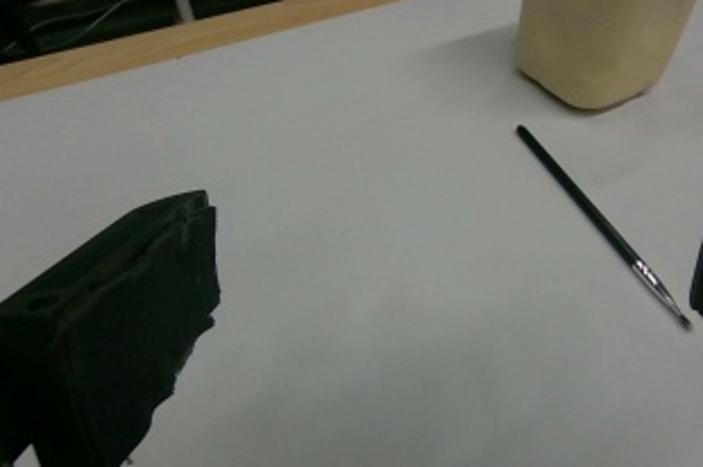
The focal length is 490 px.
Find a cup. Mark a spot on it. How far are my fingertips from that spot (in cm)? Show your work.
Where the fingertips would meet: pixel (450, 228), depth ≈ 11.4 cm
Cup: pixel (613, 10), depth ≈ 26.9 cm
Forward = object depth − fingertip depth = 26.9 − 11.4 = 15.5 cm
Right of the fingertips ≈ 10.3 cm
Down from the fingertips ≈ -10.9 cm
Total distance = √(forward² + right² + down²) = √(15.5² + 10.3² + (-10.9)²) = 21.6 cm
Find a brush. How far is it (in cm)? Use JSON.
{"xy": [595, 221], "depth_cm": 25.7}
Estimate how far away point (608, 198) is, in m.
0.271
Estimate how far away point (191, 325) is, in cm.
7.8
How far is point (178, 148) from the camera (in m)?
0.295
